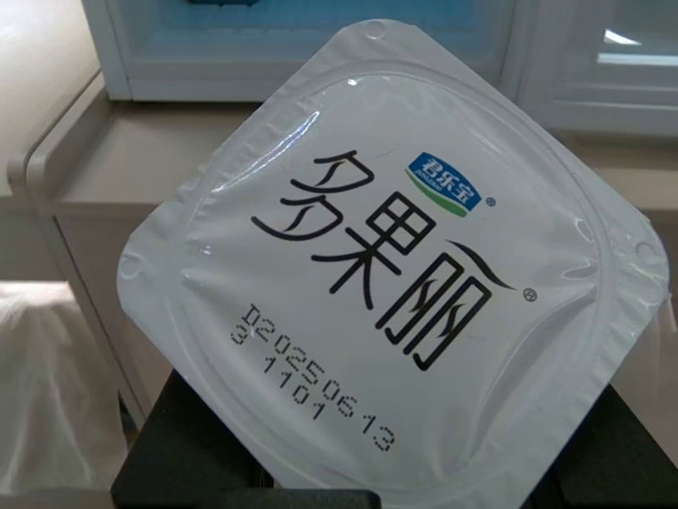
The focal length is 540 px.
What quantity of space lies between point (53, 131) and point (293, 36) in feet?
0.744

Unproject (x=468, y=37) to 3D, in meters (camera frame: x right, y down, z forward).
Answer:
(0.117, -0.197, 0.496)

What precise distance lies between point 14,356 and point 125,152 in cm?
42.5

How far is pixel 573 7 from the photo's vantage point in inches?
15.11

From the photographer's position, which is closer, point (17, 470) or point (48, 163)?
point (48, 163)

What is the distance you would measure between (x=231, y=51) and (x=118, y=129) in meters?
0.124

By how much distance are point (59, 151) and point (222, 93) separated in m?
0.150

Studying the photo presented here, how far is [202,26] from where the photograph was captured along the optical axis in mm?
526

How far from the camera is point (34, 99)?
52.9cm

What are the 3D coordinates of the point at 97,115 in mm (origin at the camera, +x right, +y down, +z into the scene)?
(-218, -126, 479)

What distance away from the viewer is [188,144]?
1.515ft

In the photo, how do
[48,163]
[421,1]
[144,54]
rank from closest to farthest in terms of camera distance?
[48,163], [144,54], [421,1]

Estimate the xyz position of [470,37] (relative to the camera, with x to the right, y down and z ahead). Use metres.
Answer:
(0.119, -0.197, 0.494)

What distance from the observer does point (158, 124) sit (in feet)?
1.597

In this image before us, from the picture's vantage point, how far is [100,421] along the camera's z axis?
29.27 inches

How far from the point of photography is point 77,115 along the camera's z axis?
0.452 meters

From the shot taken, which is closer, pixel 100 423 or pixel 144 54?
pixel 144 54

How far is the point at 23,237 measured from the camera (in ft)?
1.447

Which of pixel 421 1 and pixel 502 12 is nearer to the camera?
pixel 502 12

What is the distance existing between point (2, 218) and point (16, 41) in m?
0.352

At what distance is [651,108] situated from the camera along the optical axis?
0.424m

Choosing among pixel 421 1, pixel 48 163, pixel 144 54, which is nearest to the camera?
pixel 48 163

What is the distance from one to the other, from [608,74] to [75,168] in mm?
429
